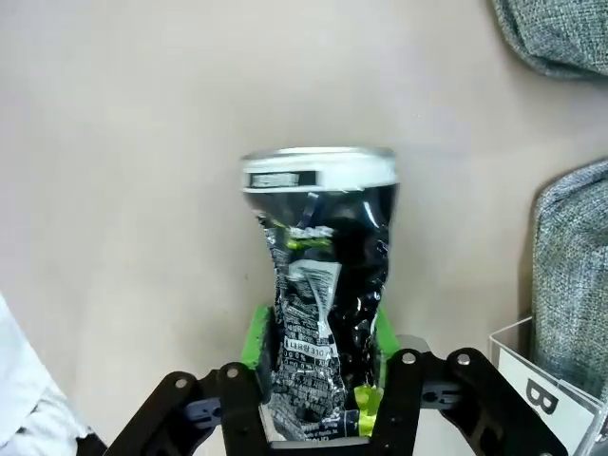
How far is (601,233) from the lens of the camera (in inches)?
4.14

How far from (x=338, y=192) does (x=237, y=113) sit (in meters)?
0.07

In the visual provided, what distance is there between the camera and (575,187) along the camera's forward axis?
5.27 inches

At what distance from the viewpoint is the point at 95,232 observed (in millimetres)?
155

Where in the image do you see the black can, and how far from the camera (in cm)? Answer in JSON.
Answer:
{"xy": [324, 275], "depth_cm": 11.0}

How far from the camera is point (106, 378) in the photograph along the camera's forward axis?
189 millimetres

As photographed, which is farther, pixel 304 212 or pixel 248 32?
pixel 248 32

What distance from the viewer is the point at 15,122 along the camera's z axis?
0.443 ft

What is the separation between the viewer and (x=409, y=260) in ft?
0.51

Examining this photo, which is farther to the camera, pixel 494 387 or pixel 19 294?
pixel 19 294

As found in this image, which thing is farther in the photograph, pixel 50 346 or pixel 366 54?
pixel 50 346

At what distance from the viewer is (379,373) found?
114 millimetres

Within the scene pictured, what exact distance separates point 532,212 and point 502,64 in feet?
0.24

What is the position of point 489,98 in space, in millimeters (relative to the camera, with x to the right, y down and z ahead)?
(83, -60, 131)

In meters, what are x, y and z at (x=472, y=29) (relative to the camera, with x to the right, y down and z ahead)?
(0.075, -0.090, 0.121)

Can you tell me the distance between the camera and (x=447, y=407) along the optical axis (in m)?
0.10

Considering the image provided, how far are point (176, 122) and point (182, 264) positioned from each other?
2.65 inches

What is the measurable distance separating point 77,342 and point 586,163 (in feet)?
1.04
